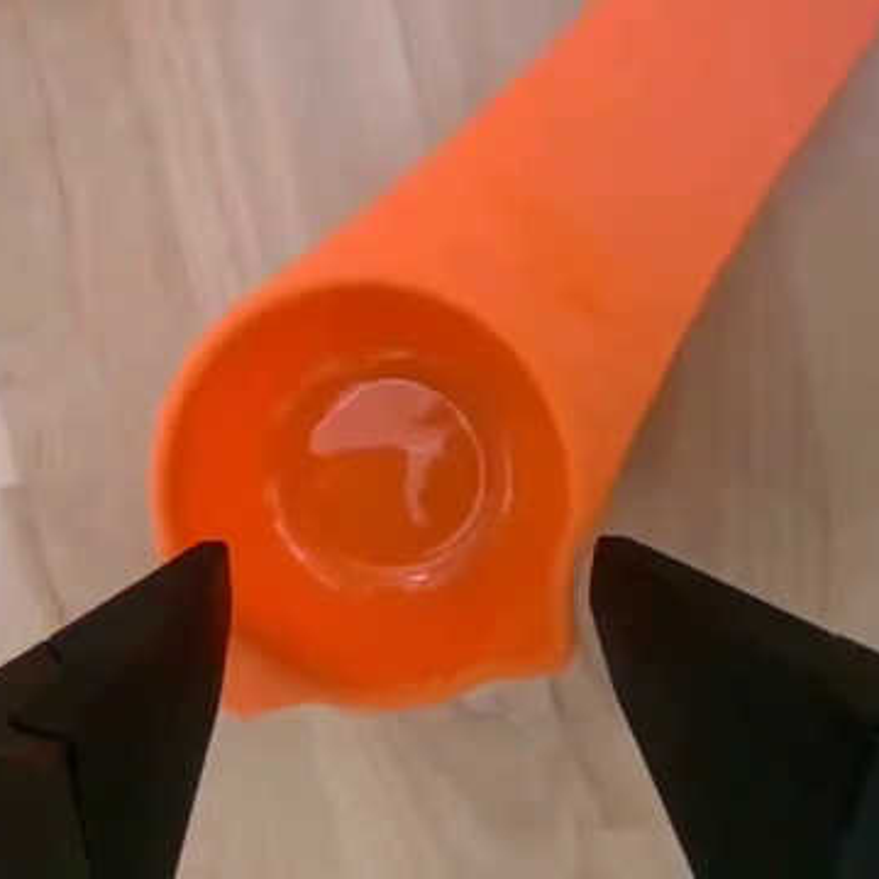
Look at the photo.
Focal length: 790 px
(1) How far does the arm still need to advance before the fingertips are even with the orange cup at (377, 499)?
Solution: 0.022 metres from the fingertips.
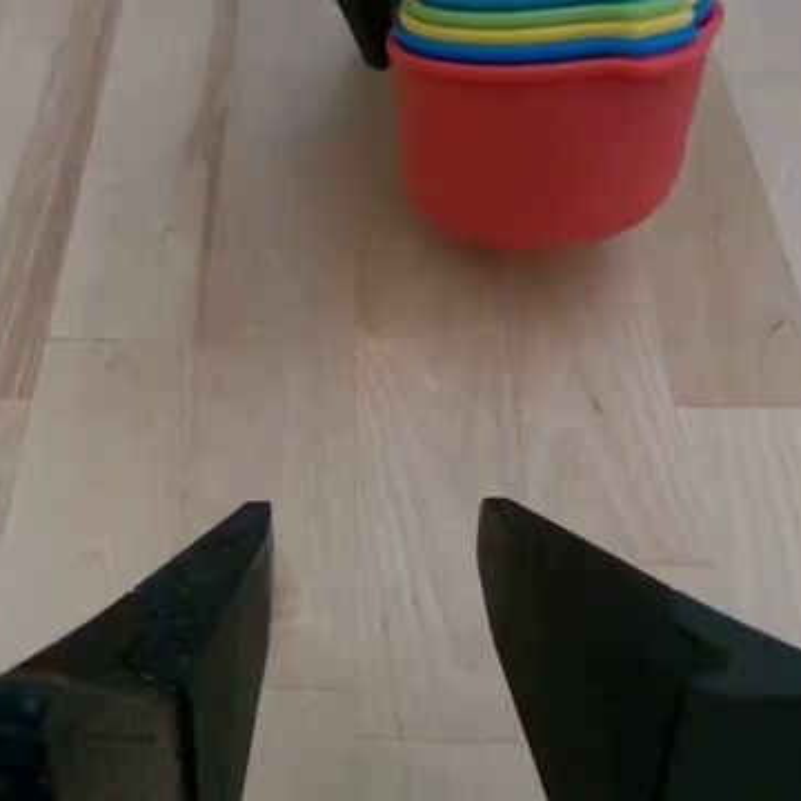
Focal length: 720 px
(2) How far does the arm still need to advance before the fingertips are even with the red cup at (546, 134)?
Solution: 0.099 metres from the fingertips.
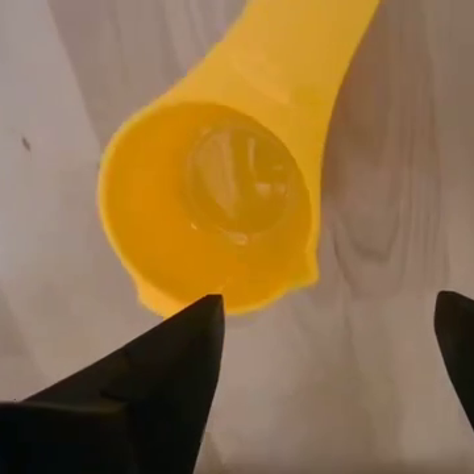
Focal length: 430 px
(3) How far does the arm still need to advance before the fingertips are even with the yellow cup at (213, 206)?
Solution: 0.074 metres from the fingertips.
